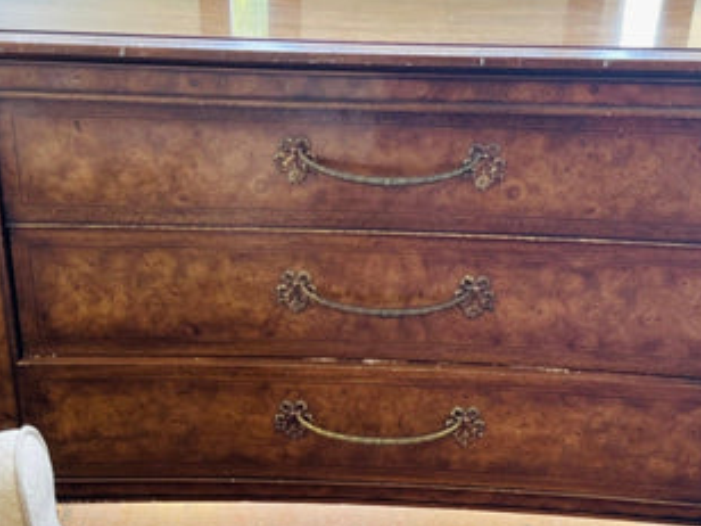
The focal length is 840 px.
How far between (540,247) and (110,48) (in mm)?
510

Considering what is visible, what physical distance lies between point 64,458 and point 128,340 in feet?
0.64

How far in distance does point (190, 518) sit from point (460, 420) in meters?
0.64

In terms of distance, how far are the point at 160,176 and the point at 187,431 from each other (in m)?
0.34

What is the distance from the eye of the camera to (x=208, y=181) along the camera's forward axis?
0.92 metres

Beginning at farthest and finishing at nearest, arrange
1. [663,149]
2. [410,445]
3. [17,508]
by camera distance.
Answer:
[410,445] > [663,149] > [17,508]

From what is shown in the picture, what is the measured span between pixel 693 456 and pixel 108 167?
786 mm

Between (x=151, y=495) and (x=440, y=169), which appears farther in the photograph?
(x=151, y=495)

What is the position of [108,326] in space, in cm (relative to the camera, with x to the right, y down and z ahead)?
(-29, 8, 100)

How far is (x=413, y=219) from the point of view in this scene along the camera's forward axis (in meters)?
0.94

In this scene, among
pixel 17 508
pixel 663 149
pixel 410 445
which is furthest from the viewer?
pixel 410 445

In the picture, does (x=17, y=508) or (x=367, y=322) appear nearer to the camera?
(x=17, y=508)

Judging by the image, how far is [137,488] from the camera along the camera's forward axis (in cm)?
109

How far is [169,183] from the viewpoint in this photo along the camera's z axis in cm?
93

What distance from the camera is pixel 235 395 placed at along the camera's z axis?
104 centimetres

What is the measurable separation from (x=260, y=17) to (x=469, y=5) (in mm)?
306

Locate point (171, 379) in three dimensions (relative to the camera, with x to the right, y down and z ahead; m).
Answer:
(-0.22, 0.14, 1.03)

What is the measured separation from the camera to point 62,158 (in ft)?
3.01

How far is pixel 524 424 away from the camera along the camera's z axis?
105 cm

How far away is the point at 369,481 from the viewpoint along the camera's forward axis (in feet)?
3.60

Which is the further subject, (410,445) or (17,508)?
(410,445)

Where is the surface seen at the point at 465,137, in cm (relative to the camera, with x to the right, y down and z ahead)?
(12, -14, 90)

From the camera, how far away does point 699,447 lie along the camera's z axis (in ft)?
3.43
